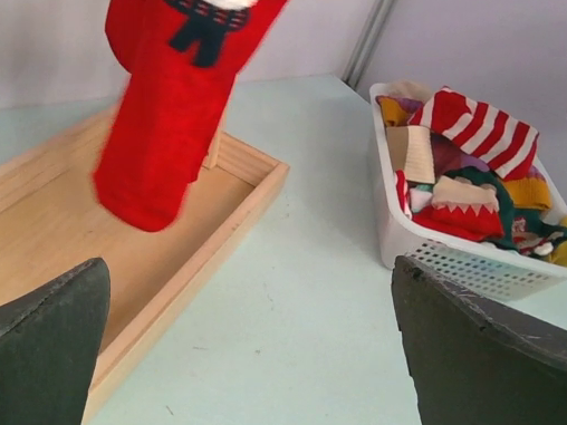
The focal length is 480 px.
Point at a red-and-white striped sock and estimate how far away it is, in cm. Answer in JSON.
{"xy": [491, 136], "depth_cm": 61.4}
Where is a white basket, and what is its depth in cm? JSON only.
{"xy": [505, 276], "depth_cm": 56.6}
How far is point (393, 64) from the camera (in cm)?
94.9
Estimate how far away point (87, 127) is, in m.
0.581
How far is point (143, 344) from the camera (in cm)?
41.7
